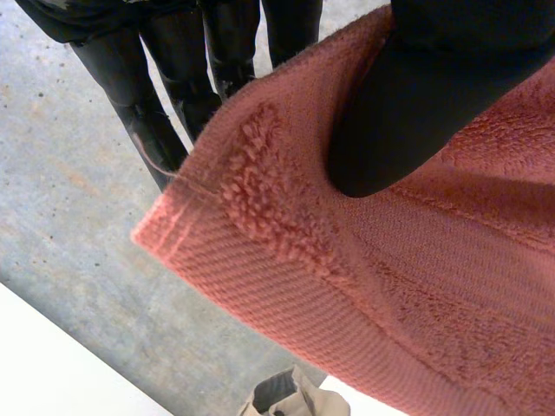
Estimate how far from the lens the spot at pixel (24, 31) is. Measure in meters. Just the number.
0.610
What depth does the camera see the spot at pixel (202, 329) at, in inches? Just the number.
24.8
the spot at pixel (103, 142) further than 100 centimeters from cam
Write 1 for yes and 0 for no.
0
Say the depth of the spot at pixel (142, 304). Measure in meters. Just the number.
0.620
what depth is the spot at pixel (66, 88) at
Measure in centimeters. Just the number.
61.6
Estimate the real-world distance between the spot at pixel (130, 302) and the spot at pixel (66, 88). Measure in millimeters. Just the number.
409
